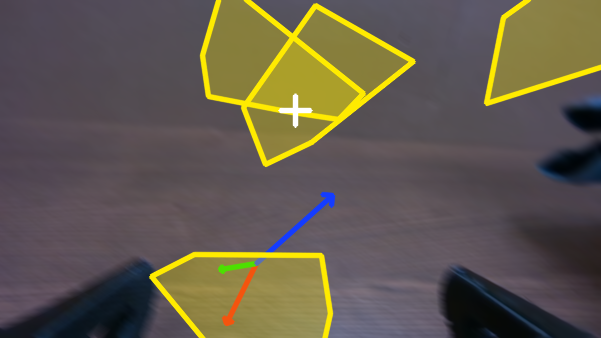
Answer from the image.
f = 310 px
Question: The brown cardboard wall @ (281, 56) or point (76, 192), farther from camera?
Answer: The brown cardboard wall @ (281, 56).

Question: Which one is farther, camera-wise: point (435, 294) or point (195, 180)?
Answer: Point (195, 180).

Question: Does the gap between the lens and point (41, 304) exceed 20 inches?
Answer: No.

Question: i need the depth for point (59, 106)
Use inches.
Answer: 21.4 inches.

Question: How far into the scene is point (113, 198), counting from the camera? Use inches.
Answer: 15.0 inches.

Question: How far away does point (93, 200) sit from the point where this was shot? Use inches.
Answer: 14.6 inches.

